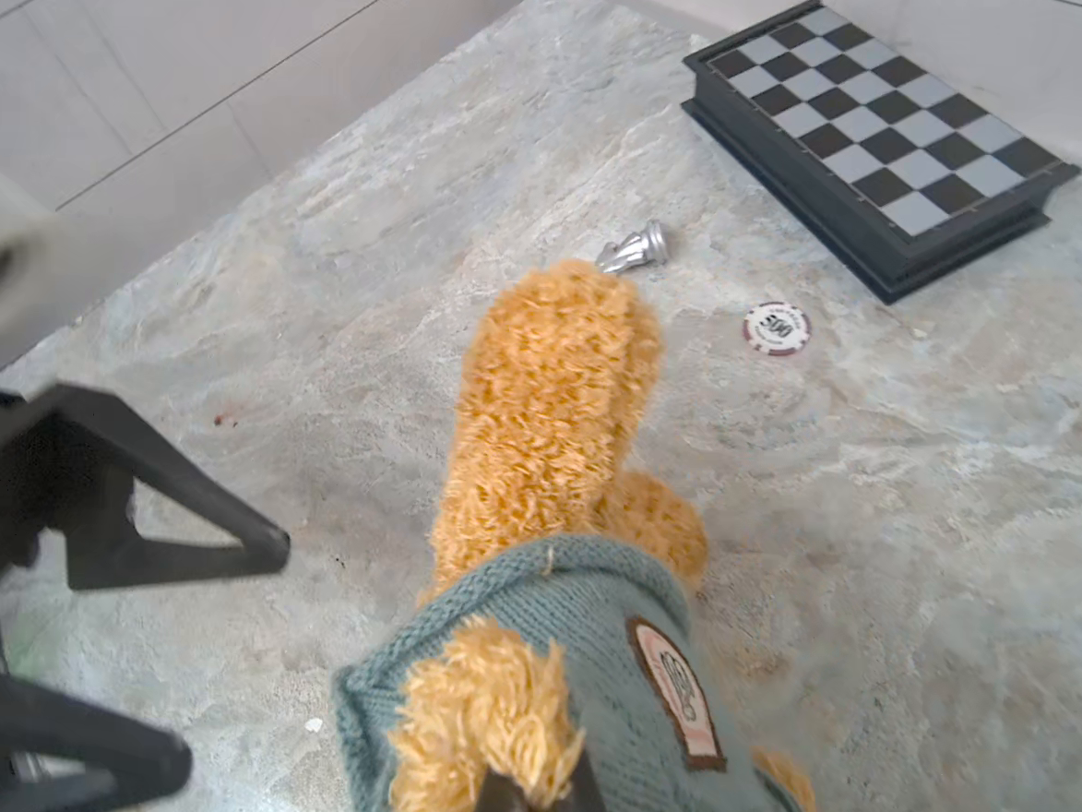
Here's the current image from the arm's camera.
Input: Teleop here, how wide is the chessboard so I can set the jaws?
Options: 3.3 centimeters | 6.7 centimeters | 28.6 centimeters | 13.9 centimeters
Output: 13.9 centimeters
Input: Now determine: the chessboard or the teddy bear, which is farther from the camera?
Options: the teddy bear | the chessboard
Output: the chessboard
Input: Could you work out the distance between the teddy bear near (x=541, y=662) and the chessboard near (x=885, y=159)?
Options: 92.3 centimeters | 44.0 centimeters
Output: 44.0 centimeters
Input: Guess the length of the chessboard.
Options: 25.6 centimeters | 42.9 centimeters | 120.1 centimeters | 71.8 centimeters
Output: 25.6 centimeters
